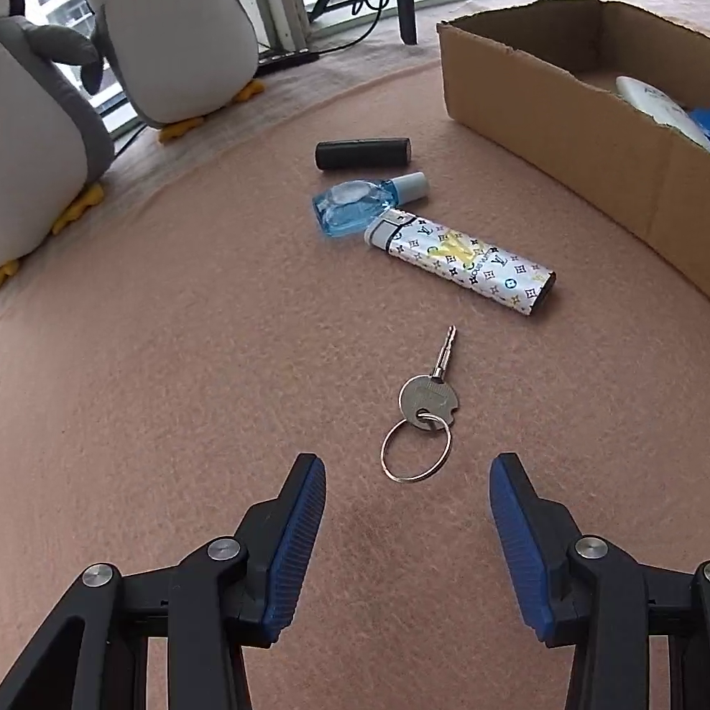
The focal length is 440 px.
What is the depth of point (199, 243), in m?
0.214
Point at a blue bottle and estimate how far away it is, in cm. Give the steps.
Position in the image: (346, 208)
Opposite edges: (316, 219), (428, 182)
Span in pixels = √((428 - 316)² + (219 - 182)²) = 118 px
Real span ≈ 5.5 cm
Distance from the camera = focal length · real span / span in pixels = 440 · 5.5 / 118 = 20.5 cm
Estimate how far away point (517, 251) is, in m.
0.181
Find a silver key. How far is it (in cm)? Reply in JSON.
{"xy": [426, 392], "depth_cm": 15.0}
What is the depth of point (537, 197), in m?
0.199
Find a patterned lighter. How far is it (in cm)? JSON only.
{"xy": [446, 253], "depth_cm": 17.2}
